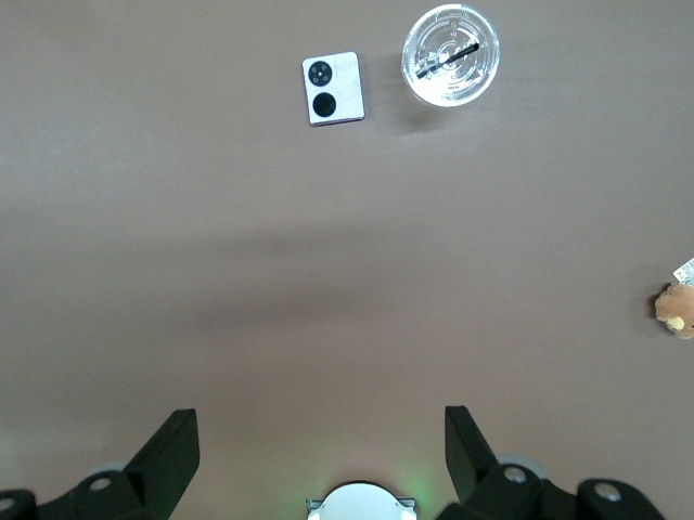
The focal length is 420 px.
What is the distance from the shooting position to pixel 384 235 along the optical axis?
615 mm

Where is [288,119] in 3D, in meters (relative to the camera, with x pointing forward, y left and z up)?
(0.587, 0.085, 0.199)

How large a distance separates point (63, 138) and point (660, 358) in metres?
0.953

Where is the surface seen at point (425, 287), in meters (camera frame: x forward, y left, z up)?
(0.629, -0.113, -0.039)

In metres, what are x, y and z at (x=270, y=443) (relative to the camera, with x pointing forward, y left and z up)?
(0.712, 0.135, -0.310)

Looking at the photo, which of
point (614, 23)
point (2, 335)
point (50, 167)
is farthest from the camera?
point (2, 335)

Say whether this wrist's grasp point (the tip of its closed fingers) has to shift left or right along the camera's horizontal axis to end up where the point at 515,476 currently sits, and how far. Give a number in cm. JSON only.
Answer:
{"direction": "right", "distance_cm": 5.2}

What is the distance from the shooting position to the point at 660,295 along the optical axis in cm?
60.4

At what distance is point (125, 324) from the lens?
2.230 feet

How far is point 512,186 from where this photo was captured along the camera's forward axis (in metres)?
0.585

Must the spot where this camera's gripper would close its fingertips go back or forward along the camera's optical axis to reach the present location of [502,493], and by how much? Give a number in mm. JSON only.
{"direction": "back", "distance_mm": 66}

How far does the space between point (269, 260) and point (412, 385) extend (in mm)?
299

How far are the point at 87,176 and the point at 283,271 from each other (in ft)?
1.077

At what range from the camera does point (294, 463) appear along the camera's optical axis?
2.353ft

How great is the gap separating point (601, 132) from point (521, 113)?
111 millimetres

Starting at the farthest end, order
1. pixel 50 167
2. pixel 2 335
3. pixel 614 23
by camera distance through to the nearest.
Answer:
pixel 2 335
pixel 50 167
pixel 614 23

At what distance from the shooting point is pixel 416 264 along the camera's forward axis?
621 millimetres

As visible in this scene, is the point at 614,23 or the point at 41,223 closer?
the point at 614,23

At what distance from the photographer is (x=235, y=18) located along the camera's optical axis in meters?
0.562

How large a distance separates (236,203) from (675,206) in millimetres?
618

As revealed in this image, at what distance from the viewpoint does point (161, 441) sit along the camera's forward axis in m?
0.124

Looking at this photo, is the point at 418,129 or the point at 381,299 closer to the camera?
the point at 418,129

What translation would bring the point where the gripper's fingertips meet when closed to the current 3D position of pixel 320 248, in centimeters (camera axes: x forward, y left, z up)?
(46.3, 3.3, 7.9)

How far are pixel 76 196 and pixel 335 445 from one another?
572mm

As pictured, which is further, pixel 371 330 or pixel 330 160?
pixel 371 330

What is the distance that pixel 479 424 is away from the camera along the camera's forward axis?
2.215 feet

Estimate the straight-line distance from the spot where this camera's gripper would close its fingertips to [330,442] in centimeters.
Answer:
59.2
